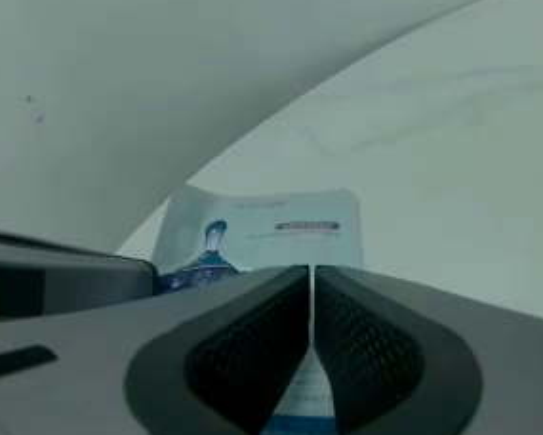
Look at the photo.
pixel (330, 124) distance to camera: 0.23 metres
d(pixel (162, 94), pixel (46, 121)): 0.15 metres
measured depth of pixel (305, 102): 0.27 metres
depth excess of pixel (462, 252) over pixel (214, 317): 0.04 metres
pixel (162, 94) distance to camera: 0.30 metres
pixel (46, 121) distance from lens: 0.30 metres
